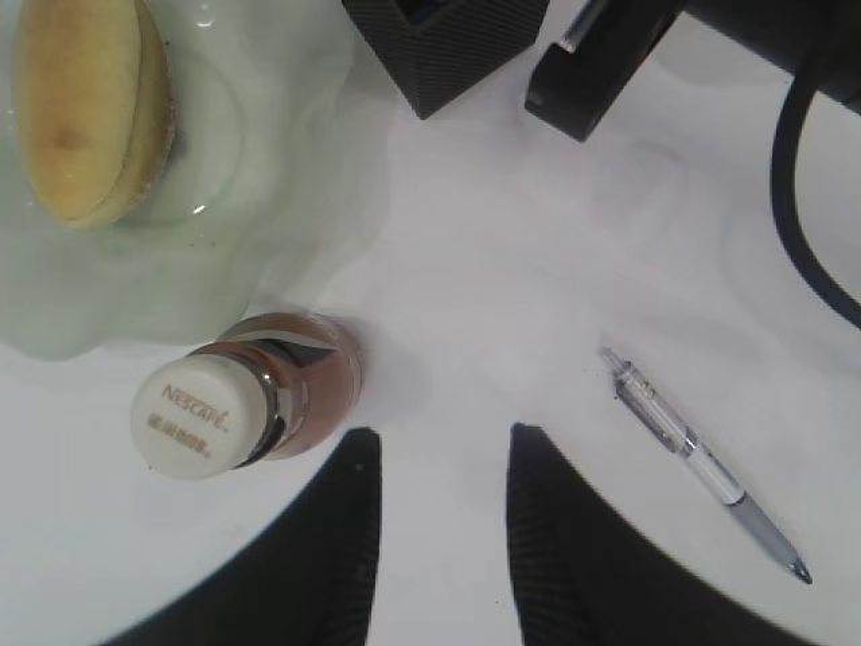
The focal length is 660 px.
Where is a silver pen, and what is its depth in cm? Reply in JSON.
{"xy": [635, 390], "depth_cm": 32.5}
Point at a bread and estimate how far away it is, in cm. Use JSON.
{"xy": [94, 101], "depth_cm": 27.2}
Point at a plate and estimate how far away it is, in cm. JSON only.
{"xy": [168, 275], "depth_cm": 32.4}
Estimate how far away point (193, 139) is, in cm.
33.2
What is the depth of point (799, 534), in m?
0.330
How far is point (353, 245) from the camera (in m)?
0.335
